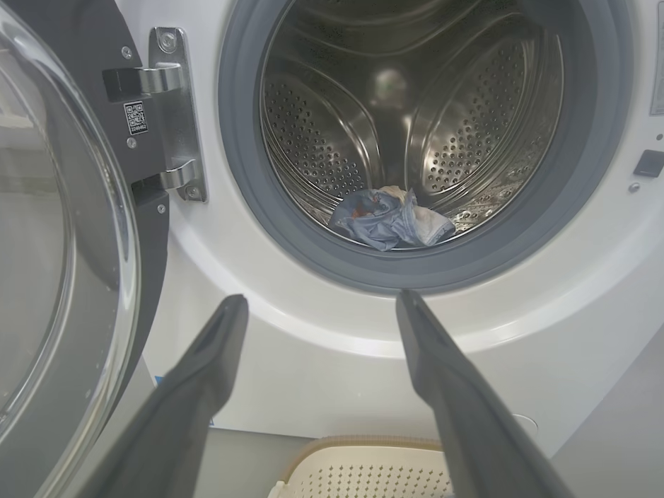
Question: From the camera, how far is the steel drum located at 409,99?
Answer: Roughly 61.8 centimeters from the viewpoint.

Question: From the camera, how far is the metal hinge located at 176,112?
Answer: Roughly 29.2 centimeters from the viewpoint.

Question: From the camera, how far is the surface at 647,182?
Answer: Roughly 29.1 centimeters from the viewpoint.

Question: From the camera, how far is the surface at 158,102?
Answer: Roughly 28.5 centimeters from the viewpoint.

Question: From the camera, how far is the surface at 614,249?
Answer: Roughly 30.7 centimeters from the viewpoint.

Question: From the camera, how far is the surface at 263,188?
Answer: Roughly 33.2 centimeters from the viewpoint.

